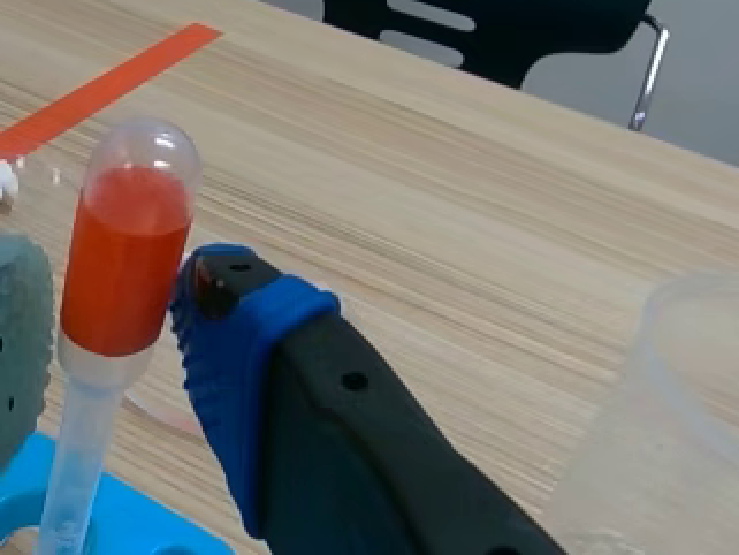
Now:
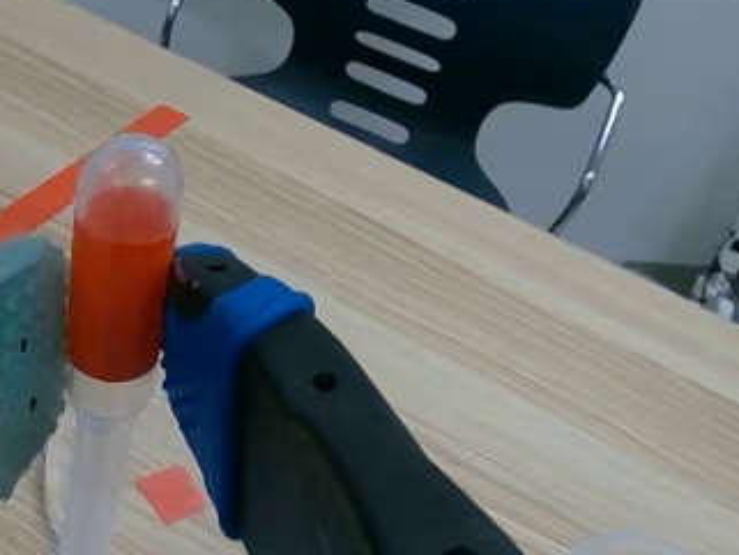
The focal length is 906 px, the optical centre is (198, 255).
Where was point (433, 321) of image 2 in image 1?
[491, 195]
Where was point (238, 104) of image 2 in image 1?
[274, 23]
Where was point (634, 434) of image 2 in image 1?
[717, 289]
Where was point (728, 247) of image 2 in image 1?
out of view
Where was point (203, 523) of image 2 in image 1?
hidden
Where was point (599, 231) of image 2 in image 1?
hidden
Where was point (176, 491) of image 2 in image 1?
hidden
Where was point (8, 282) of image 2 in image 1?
on the gripper
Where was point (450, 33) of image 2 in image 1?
out of view
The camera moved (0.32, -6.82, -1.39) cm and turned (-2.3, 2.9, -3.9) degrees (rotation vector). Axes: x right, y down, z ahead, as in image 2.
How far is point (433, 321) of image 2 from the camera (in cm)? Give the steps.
In image 1: (491, 195)
Lens distortion: small
Without the rotation = (491, 195) rotated by (2.3, -2.9, 3.9) degrees = (447, 178)
Shift in y = 178 − 321 = -143 px
Pixels from centre = 178 − 255 = -77 px
Depth = (focal length × move down − pixels from centre × move ahead) ÷ shift = (906 × (-6.82) − (-77) × (-1.39)) ÷ (-143) = (-6178.92 − 107.03) ÷ (-143) = -6285.95 ÷ (-143) = 44.0 cm
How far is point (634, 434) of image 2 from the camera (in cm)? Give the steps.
In image 1: (717, 289)
Lens distortion: small
Without the rotation = (717, 289) rotated by (2.3, -2.9, 3.9) degrees = (655, 285)
Shift in y = 285 − 434 = -149 px
Pixels from centre = 285 − 255 = 30 px
Depth = (focal length × move down − pixels from centre × move ahead) ÷ shift = (906 × (-6.82) − 30 × (-1.39)) ÷ (-149) = (-6178.92 − (-41.7)) ÷ (-149) = -6137.22 ÷ (-149) = 41.2 cm
